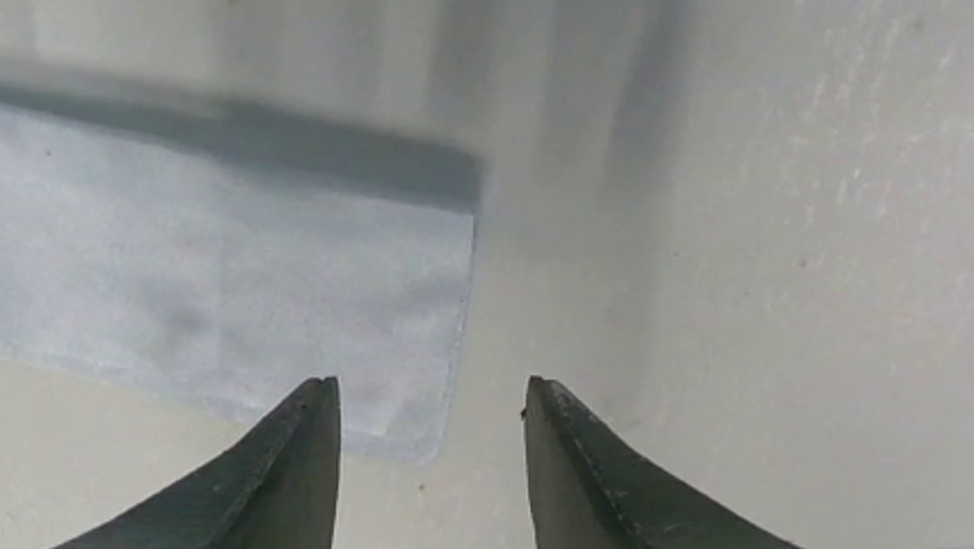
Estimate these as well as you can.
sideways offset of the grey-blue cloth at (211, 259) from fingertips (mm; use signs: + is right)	-48
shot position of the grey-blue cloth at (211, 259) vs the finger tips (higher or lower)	higher
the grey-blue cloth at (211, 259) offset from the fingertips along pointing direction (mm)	47
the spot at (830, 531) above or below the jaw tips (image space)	below
